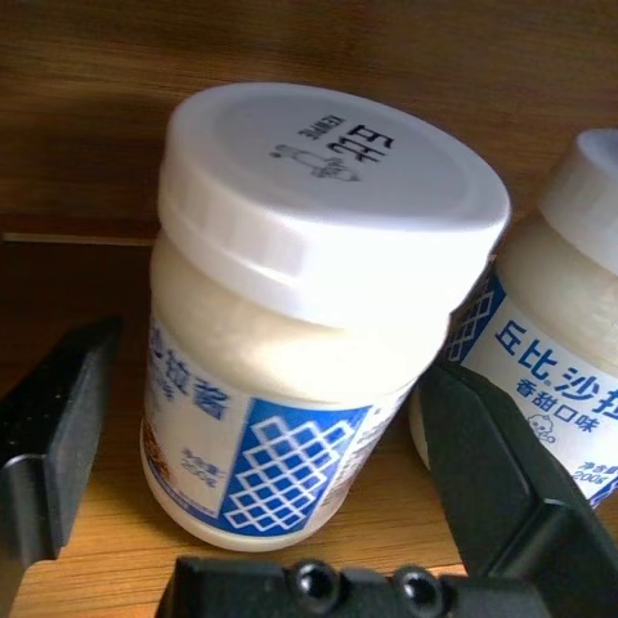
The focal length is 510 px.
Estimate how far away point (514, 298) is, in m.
0.124
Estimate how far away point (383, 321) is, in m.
0.079
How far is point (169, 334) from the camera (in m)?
0.095
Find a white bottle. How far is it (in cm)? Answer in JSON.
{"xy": [331, 224], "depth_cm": 6.8}
